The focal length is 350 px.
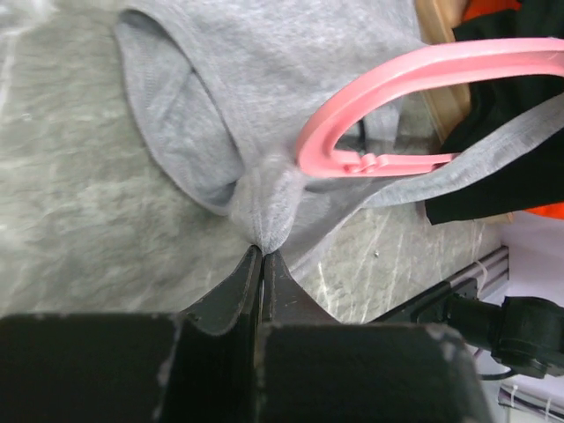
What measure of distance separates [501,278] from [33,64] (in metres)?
0.779

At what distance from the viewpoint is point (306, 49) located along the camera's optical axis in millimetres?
248

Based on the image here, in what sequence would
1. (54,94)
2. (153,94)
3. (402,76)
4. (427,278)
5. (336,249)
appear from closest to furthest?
1. (402,76)
2. (54,94)
3. (153,94)
4. (336,249)
5. (427,278)

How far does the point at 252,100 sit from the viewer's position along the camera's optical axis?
0.236m

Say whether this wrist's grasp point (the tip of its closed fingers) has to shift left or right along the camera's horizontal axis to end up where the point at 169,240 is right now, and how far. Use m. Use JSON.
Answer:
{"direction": "left", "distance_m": 0.066}

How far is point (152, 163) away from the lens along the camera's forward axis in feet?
0.701

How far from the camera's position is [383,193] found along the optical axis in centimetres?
27.7

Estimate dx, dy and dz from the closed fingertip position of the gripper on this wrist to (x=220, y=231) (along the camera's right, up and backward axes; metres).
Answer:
(-0.037, 0.005, -0.099)

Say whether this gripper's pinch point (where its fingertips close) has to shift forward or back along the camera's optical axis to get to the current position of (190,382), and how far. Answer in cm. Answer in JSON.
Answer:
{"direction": "back", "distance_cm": 10.5}

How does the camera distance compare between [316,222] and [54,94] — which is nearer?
[54,94]

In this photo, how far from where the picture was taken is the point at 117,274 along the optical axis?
0.667ft

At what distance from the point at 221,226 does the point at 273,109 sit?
90mm

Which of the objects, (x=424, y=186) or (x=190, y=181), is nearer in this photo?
(x=190, y=181)

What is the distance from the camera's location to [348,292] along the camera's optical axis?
351 mm

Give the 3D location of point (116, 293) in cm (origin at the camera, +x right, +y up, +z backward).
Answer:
(-9.7, -4.7, -20.3)

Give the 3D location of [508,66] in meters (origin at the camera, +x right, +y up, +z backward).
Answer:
(0.097, 0.062, -0.144)

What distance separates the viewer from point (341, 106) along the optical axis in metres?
0.132

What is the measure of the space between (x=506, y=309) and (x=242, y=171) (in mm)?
394

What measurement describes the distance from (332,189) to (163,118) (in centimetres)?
13.5

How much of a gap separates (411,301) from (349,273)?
0.480 feet

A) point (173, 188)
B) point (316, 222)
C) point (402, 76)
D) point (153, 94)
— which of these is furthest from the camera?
point (316, 222)

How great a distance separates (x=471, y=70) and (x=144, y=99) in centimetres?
16.8

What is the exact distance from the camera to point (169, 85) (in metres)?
0.206

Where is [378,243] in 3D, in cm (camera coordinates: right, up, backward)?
(10.8, -3.3, -38.2)

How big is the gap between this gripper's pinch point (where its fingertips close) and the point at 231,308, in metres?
0.069

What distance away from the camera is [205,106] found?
22.1 cm

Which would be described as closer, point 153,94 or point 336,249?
point 153,94
